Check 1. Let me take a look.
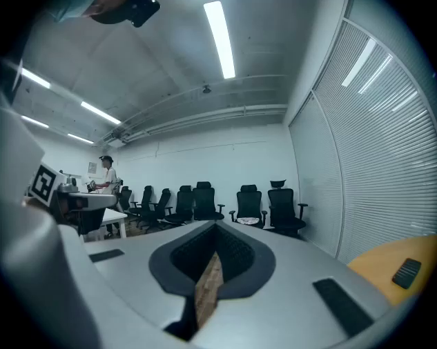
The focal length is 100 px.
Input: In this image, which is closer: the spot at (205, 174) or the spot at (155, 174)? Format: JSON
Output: {"estimate": "spot at (205, 174)"}
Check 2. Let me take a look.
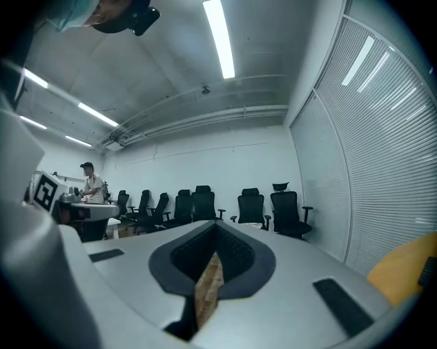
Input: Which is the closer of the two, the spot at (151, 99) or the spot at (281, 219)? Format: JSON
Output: {"estimate": "spot at (281, 219)"}
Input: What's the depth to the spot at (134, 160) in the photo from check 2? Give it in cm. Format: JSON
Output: {"estimate_cm": 319}
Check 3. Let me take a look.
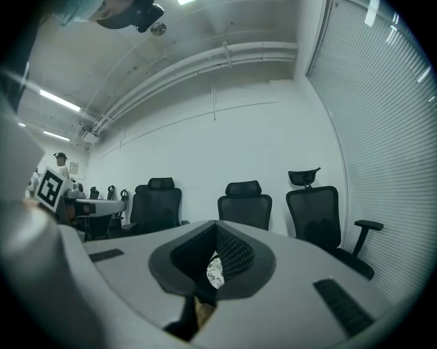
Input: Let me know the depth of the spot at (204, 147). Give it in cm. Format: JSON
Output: {"estimate_cm": 131}
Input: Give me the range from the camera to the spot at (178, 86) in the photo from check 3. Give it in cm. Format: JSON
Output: {"estimate_cm": 167}
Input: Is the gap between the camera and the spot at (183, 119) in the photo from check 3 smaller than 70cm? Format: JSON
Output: {"estimate": false}
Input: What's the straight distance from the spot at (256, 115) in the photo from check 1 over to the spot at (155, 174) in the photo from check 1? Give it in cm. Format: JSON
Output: {"estimate_cm": 323}
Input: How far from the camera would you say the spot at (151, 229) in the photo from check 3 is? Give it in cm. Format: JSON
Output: {"estimate_cm": 107}
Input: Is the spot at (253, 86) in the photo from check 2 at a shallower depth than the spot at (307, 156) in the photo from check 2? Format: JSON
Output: {"estimate": false}
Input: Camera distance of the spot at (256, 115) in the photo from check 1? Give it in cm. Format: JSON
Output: {"estimate_cm": 210}
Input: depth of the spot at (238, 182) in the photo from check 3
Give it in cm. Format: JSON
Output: {"estimate_cm": 107}
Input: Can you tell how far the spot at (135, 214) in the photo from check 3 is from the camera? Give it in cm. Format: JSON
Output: {"estimate_cm": 129}
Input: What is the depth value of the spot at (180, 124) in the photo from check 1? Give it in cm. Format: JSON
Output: {"estimate_cm": 243}
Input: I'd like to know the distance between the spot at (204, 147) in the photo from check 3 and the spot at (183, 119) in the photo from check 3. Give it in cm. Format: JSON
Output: {"estimate_cm": 65}
